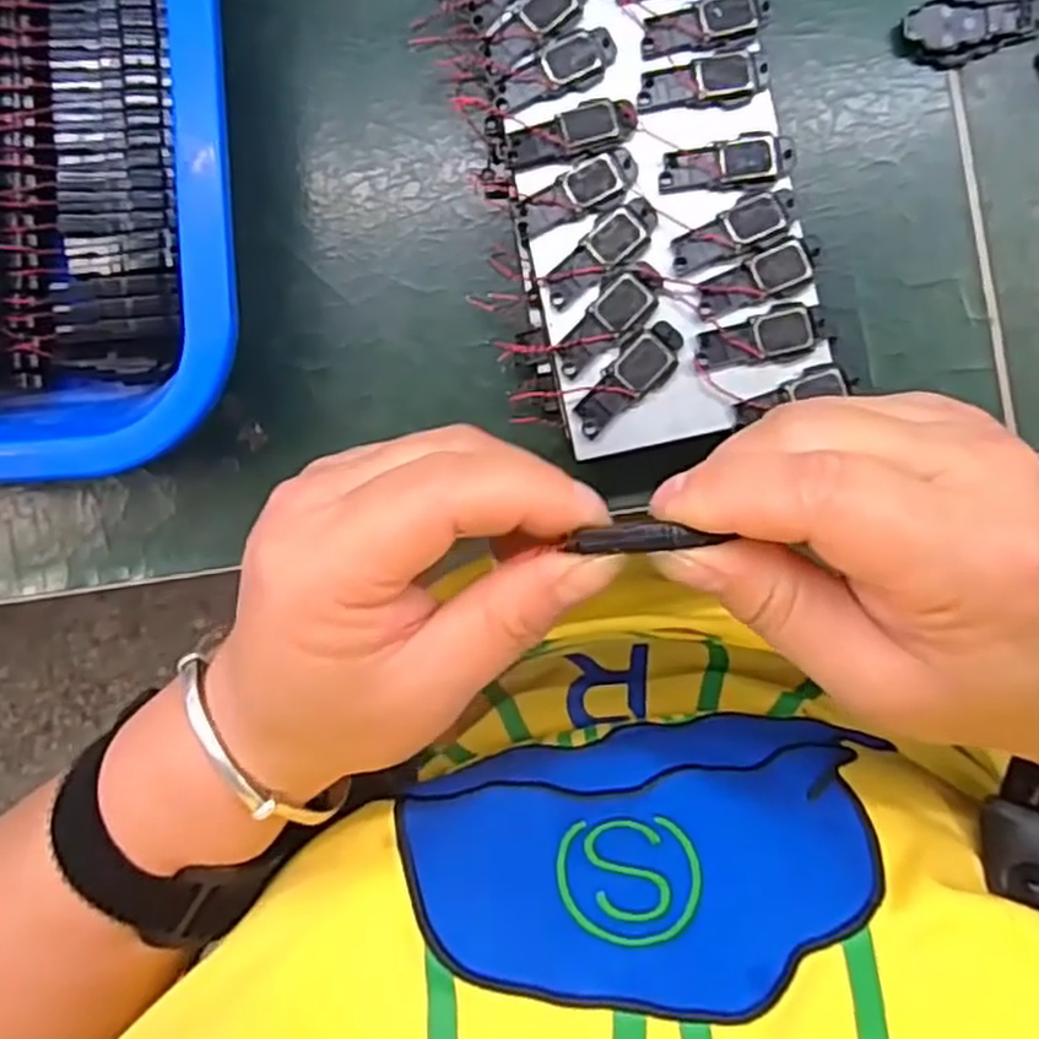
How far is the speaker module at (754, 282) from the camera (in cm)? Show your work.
Endpoints: (698, 309), (813, 255)
Physical span ≈ 3.7 cm
Apparent span = sqrt((813 - 698)^2 + (309 - 255)^2) = 127 px
Focal length ≈ 850 px
Distance = focal length * physical span / apparent span = 850 * 3.7 / 127 = 24.8 cm
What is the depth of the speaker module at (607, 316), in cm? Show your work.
Endpoints: (652, 270), (566, 377)
Physical span ≈ 4.0 cm
Apparent span = sqrt((652 - 566)^2 + (377 - 270)^2) = 137 px
Distance = focal length * physical span / apparent span = 850 * 4.0 / 137 = 24.8 cm
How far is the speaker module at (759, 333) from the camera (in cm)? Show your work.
Endpoints: (697, 364), (820, 320)
Physical span ≈ 3.8 cm
Apparent span = sqrt((820 - 697)^2 + (364 - 320)^2) = 131 px
Distance = focal length * physical span / apparent span = 850 * 3.8 / 131 = 24.7 cm
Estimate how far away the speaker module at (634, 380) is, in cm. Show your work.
Endpoints: (576, 423), (681, 335)
Physical span ≈ 4.0 cm
Apparent span = sqrt((681 - 576)^2 + (423 - 335)^2) = 137 px
Distance = focal length * physical span / apparent span = 850 * 4.0 / 137 = 24.8 cm
